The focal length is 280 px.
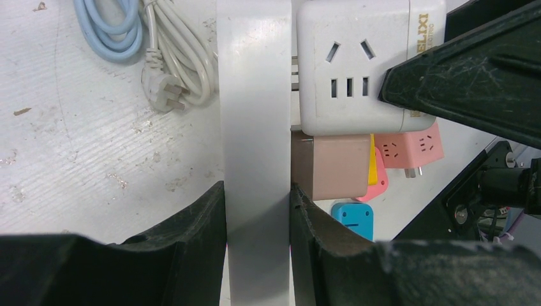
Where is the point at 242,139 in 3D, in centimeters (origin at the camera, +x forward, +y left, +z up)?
(11.9, 1.1, 0.7)

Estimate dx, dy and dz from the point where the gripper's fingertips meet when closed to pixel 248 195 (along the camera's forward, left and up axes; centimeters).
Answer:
(-2.2, 0.4, -0.1)

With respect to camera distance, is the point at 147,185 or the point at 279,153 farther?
the point at 147,185

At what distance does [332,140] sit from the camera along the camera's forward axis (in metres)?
0.142

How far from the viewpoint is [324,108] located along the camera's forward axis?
116 mm

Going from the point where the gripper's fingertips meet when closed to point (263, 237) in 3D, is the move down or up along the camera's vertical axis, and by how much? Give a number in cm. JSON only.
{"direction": "down", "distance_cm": 2.3}

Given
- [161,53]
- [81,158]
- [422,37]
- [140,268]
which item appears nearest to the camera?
[140,268]

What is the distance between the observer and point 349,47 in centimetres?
10.9

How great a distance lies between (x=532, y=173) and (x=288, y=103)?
453mm

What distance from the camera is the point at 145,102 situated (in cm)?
26.8

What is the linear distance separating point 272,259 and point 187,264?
0.239 feet

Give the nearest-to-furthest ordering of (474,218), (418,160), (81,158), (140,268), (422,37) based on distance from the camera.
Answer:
(140,268), (422,37), (81,158), (418,160), (474,218)

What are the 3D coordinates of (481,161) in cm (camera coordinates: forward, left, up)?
(46.5, -36.2, -0.9)

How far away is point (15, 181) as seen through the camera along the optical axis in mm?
227

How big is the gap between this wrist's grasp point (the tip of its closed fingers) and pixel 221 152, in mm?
155

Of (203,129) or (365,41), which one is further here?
(203,129)

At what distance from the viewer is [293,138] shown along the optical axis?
0.478ft

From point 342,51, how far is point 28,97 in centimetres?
26.5

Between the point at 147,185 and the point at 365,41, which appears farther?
the point at 147,185

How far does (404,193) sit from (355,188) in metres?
0.289

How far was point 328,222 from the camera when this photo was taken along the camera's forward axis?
90mm

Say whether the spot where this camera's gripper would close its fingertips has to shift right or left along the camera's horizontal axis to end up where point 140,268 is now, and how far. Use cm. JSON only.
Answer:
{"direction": "left", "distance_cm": 1.8}

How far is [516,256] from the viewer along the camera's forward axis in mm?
32

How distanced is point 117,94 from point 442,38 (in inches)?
10.26

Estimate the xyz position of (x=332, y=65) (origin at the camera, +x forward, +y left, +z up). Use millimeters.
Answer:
(111, -25, 37)

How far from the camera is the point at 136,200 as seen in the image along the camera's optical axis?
0.262 metres

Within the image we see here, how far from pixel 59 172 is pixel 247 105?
21.7 cm
